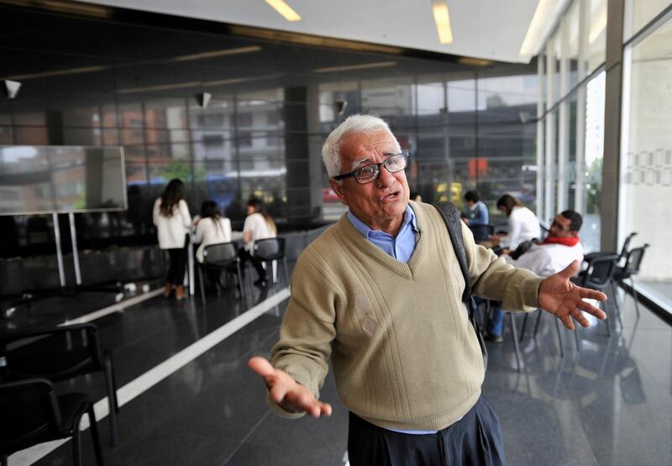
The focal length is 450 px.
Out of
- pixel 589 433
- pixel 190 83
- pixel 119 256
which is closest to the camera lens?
pixel 589 433

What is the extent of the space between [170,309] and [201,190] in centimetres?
441

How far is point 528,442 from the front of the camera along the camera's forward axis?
8.53 ft

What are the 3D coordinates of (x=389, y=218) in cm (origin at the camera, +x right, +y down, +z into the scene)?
(15, -4, 129)

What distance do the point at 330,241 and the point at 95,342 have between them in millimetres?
2030

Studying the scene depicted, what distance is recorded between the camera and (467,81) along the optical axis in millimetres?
12703

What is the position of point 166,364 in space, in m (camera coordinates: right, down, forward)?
(-1.47, 1.15, 3.93)

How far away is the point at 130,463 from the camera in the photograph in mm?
2512

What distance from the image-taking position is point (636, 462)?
2377 millimetres

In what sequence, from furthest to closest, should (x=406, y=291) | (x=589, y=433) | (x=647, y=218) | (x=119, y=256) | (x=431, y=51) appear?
(x=431, y=51) > (x=119, y=256) > (x=647, y=218) > (x=589, y=433) > (x=406, y=291)

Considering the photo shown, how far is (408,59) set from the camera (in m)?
12.2

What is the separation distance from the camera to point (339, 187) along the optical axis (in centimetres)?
135

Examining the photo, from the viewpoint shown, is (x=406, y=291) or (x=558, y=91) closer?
(x=406, y=291)

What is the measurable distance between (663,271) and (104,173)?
7.89 meters

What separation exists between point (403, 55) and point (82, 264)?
9.27 meters

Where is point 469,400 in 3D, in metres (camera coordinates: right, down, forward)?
(0.39, 0.49, 1.34)

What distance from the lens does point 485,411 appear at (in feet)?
4.85

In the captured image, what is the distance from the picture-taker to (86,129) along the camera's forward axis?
805 centimetres

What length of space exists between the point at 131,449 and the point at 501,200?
5.10 m

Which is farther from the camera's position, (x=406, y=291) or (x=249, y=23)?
(x=249, y=23)

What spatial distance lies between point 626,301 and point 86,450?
5861 millimetres

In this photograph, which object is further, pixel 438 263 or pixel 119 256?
pixel 119 256

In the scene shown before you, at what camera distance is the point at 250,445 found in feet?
8.66
